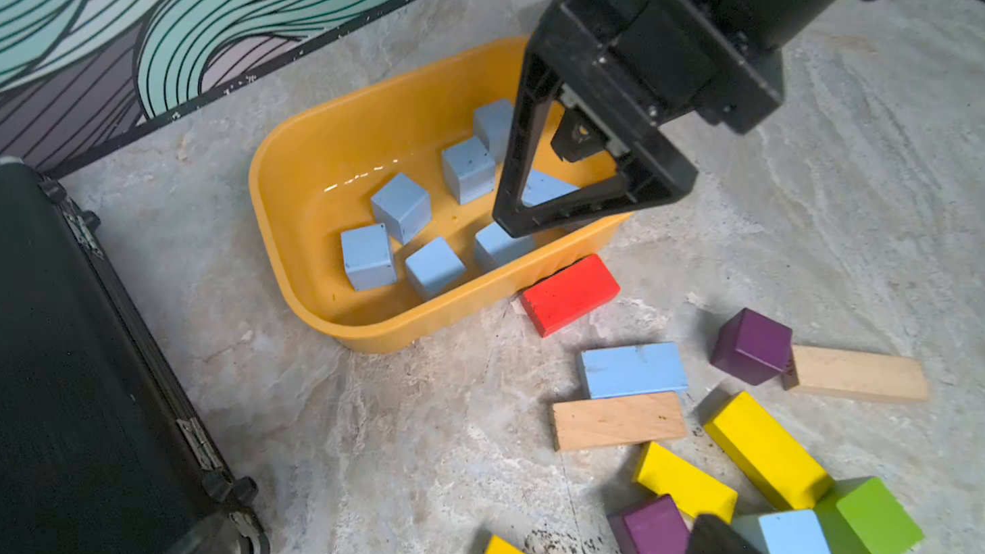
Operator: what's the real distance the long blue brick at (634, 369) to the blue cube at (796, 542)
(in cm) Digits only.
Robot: 10.7
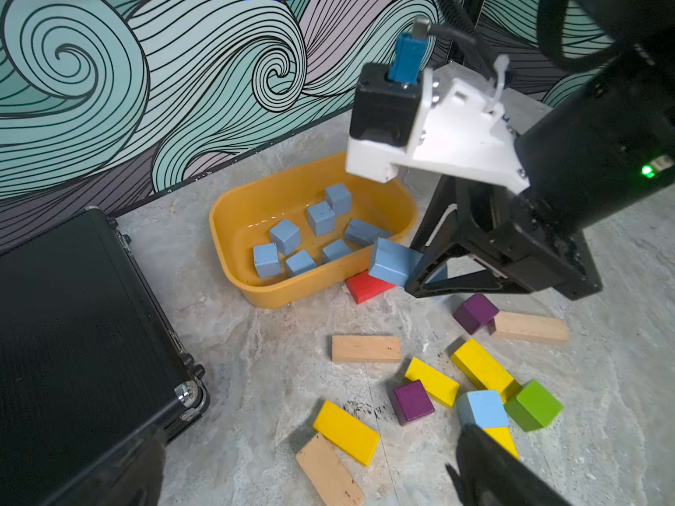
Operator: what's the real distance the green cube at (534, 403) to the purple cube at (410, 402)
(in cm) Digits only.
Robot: 11.3
